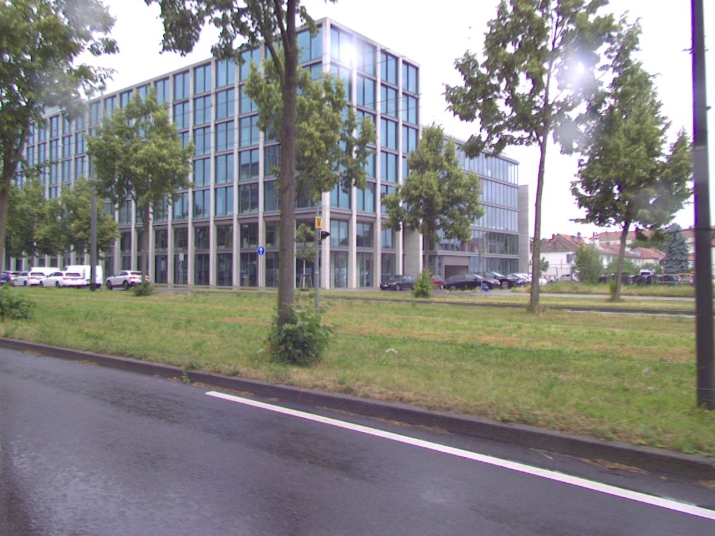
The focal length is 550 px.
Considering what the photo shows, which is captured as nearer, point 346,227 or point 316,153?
point 316,153

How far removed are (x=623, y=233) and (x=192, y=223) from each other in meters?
47.5

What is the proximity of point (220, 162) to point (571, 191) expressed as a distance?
4167 centimetres

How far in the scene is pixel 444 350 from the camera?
10425mm

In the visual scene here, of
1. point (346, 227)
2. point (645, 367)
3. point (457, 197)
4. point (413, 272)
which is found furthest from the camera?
point (413, 272)

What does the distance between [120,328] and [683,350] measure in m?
13.3

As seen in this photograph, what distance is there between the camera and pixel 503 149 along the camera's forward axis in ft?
57.6

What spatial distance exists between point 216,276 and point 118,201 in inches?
1360

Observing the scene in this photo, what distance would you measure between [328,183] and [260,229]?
3607 centimetres

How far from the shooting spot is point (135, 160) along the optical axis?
26497mm

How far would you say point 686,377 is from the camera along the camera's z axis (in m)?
7.66

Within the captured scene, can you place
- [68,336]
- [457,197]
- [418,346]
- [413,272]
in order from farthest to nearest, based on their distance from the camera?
1. [413,272]
2. [457,197]
3. [68,336]
4. [418,346]

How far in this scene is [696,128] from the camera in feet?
15.7

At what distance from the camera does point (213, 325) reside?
1591 centimetres

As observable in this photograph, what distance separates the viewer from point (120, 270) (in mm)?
75141

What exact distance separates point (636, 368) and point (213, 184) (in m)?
56.1

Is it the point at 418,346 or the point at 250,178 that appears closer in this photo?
the point at 418,346

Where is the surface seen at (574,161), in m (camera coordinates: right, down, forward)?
(6.25, -3.00, 16.26)

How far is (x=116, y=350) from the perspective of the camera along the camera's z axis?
1013cm

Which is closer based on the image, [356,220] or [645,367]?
[645,367]

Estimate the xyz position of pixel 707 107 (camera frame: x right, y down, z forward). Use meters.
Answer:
(2.92, -1.31, 4.77)

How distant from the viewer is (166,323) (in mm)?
16965

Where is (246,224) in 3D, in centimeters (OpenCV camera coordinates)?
(-1151, -440, 5680)
